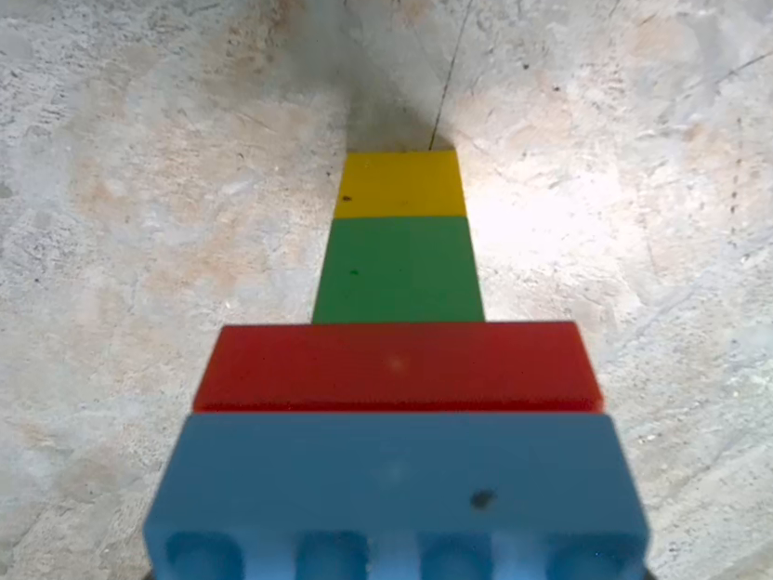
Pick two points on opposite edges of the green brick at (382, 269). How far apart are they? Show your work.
True span ≈ 3.2 cm
Edge pixels: (323, 271), (476, 268)
Span in the image = sqrt((476 - 323)^2 + (271 - 268)^2) = 153 px
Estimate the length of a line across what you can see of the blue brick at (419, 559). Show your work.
True span ≈ 6.1 cm
Edge pixels: (150, 556), (642, 563)
Span in the image = sqrt((642 - 150)^2 + (563 - 556)^2) = 492 px
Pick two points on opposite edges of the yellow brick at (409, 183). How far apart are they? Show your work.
True span ≈ 3.1 cm
Edge pixels: (340, 185), (461, 183)
Span in the image = sqrt((461 - 340)^2 + (185 - 183)^2) = 121 px
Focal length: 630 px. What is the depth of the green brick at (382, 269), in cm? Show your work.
Depth = focal length * true span / span in the image = 630 * 3.2 / 153 = 13.2 cm
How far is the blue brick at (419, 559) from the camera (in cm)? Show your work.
Depth = focal length * true span / span in the image = 630 * 6.1 / 492 = 7.8 cm
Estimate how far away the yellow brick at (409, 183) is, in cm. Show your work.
Depth = focal length * true span / span in the image = 630 * 3.1 / 121 = 16.1 cm
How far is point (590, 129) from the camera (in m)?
0.17
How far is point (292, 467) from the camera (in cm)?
8.4
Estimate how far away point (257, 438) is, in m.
0.09
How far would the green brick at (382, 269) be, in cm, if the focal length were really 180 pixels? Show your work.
Depth = focal length * true span / span in the image = 180 * 3.2 / 153 = 3.8 cm
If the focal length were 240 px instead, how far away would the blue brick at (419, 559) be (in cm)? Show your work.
Depth = focal length * true span / span in the image = 240 * 6.1 / 492 = 3.0 cm
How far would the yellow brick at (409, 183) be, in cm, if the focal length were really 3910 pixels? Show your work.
Depth = focal length * true span / span in the image = 3910 * 3.1 / 121 = 100.2 cm
